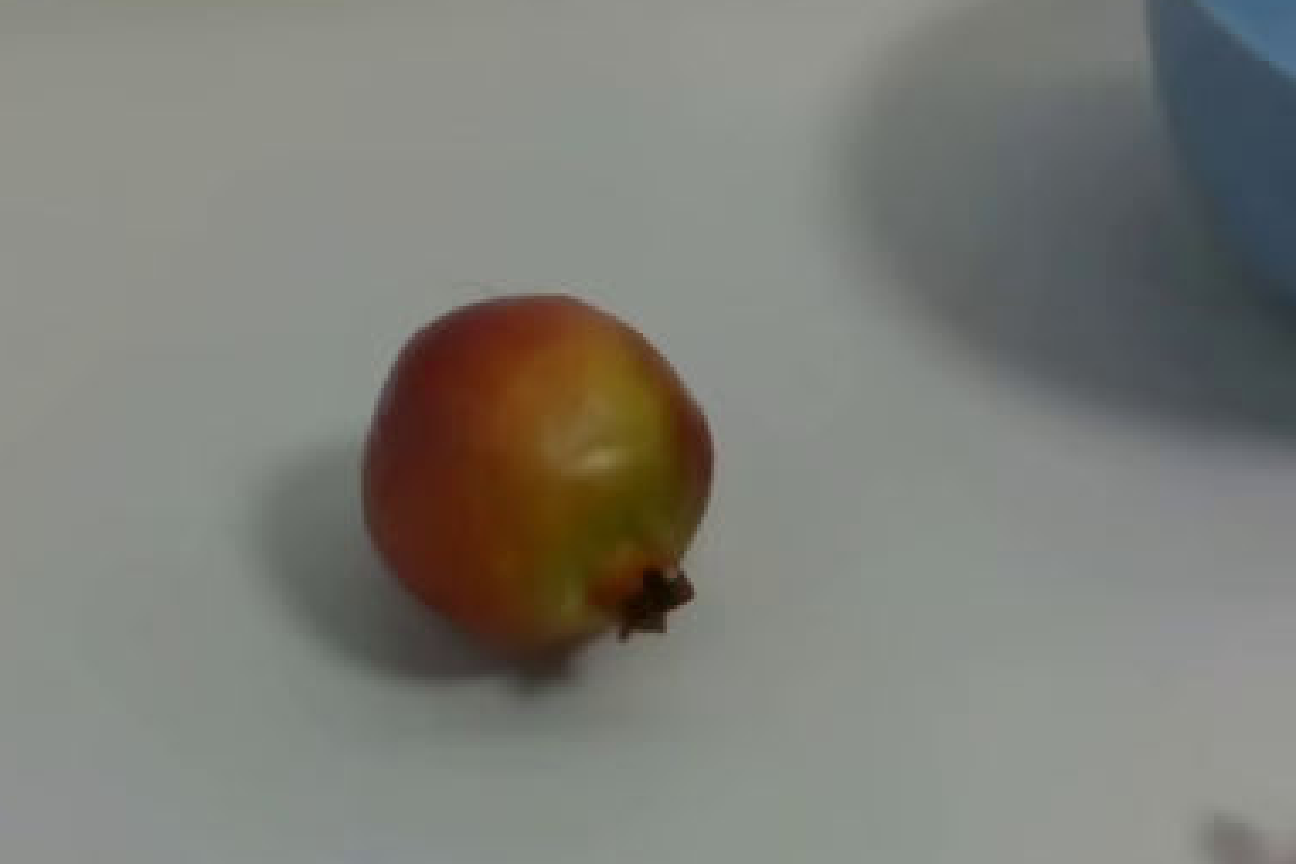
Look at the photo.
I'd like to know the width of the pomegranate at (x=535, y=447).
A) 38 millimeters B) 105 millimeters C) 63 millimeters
C) 63 millimeters
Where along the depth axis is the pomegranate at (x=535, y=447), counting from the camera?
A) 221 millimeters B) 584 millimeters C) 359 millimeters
C) 359 millimeters
